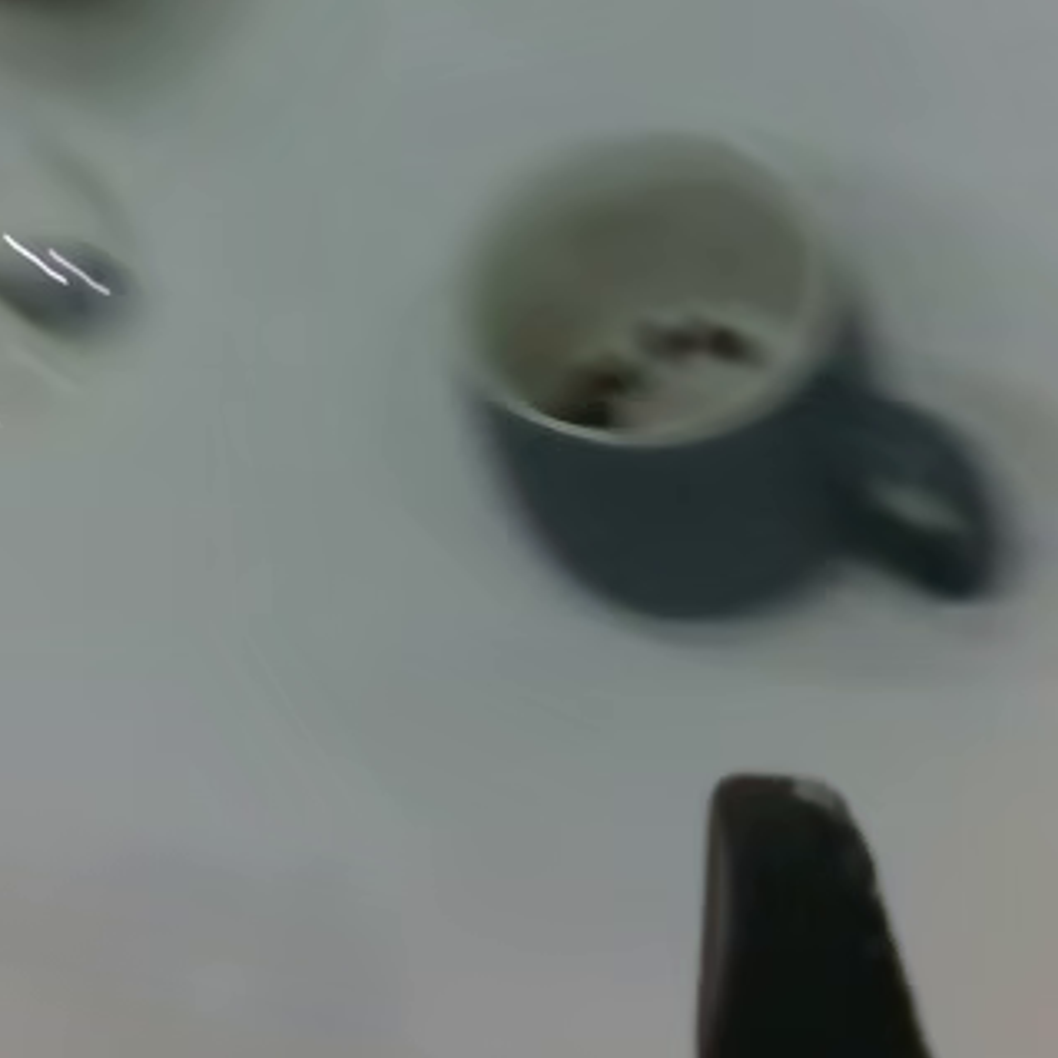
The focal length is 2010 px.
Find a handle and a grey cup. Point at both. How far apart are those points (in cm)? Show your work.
Handle: pixel (920, 499), depth ≈ 39.2 cm
Grey cup: pixel (714, 512), depth ≈ 39.1 cm
Gap in the image plane ≈ 4.0 cm
Depth gap = 39.2 − 39.1 = 0.1 cm
Straight-line distance = √(gap in the image plane² + depth gap²) = √(4.0² + 0.1²) = 4.0 cm
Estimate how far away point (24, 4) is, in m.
0.551
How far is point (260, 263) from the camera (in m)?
0.502
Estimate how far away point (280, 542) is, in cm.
46.7
